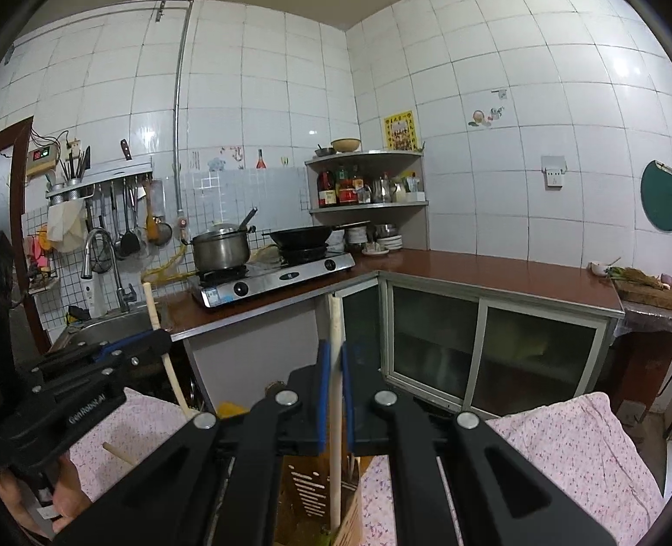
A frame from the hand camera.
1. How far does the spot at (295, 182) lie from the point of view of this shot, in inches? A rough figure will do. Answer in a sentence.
Relative to the camera, the spot at (295, 182) sits at a depth of 63 in.
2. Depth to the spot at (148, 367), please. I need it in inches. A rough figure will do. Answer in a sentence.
The spot at (148, 367) has a depth from the camera of 28 in.
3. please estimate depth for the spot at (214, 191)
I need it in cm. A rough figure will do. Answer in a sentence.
From the lens, the spot at (214, 191) is about 126 cm away.
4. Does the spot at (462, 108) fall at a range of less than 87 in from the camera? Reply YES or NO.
YES.
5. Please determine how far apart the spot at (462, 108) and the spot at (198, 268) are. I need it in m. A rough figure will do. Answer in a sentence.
Measured in 3D, the distance from the spot at (462, 108) to the spot at (198, 268) is 1.63 m.
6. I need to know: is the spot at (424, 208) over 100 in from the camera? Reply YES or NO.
NO.
